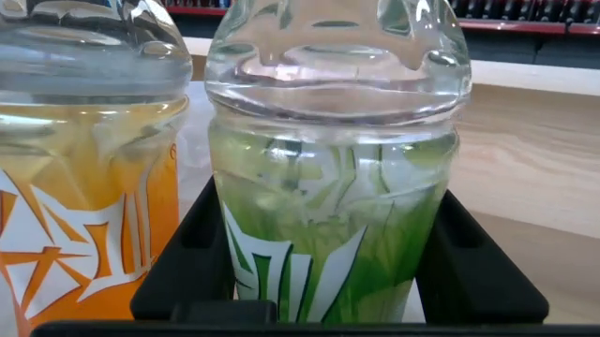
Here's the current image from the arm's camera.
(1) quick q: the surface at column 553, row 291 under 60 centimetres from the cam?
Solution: yes
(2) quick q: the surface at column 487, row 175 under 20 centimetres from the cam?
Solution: no
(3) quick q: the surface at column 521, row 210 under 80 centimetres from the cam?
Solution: yes
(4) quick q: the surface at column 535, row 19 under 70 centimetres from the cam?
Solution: no
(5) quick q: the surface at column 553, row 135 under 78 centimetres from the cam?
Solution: yes
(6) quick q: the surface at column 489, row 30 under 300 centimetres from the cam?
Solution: yes
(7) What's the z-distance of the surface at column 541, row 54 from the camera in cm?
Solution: about 165 centimetres
